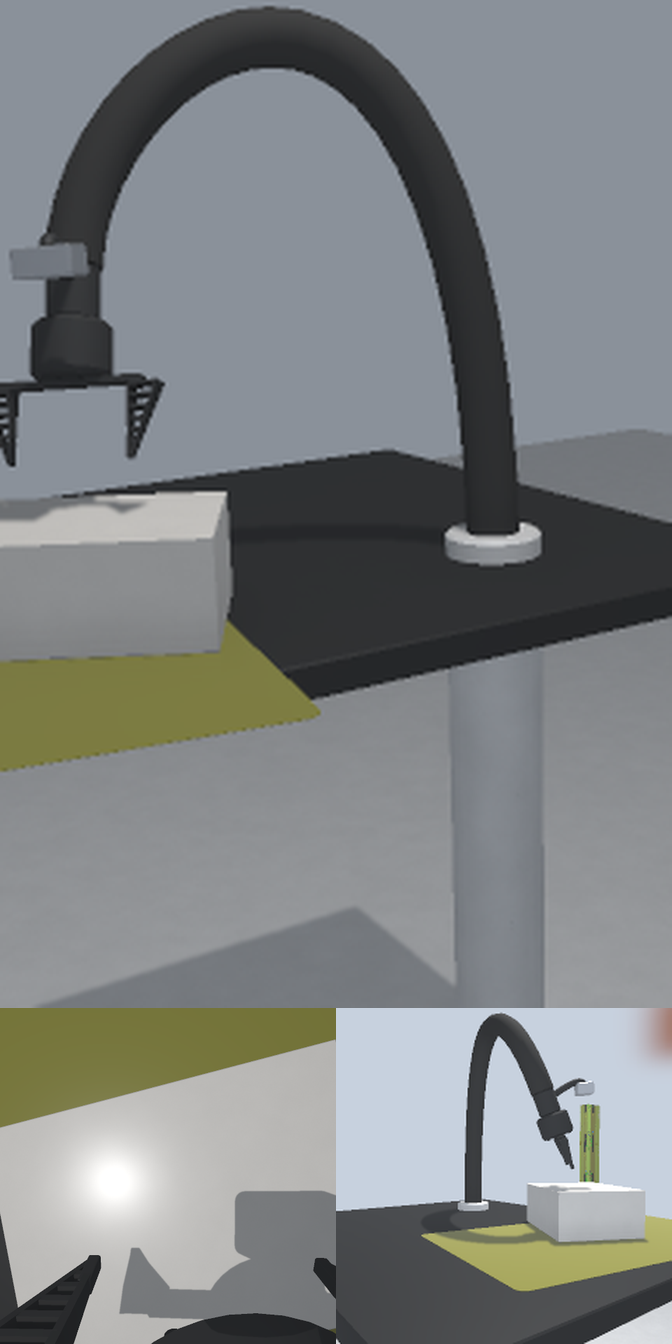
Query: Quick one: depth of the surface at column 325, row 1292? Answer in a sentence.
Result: The surface at column 325, row 1292 sits 7.1 in from the camera.
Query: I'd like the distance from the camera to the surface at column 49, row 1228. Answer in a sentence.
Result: The surface at column 49, row 1228 lies at roughly 7.6 in from the camera.
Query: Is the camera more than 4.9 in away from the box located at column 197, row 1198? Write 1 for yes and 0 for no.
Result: 1
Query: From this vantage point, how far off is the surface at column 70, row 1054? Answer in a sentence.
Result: The z-distance from the camera to the surface at column 70, row 1054 is 11.6 in.
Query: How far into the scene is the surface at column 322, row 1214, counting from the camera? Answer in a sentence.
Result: Looking through the camera, the surface at column 322, row 1214 is about 7.2 in away.
